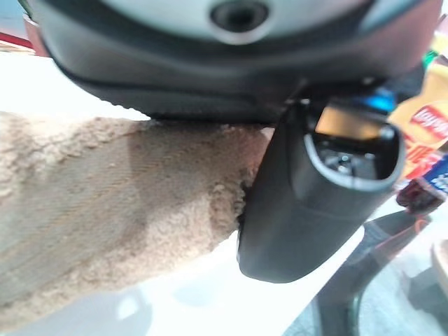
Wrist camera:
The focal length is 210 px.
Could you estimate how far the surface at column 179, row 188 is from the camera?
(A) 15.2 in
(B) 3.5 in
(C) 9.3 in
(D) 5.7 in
B
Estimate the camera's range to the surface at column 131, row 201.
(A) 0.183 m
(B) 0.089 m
B
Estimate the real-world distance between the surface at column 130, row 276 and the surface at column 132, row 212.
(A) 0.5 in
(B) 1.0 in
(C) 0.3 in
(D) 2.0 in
B
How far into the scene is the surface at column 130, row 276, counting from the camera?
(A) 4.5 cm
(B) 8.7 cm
B
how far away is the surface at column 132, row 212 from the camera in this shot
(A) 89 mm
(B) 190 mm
A
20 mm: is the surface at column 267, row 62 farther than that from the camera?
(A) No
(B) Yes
B
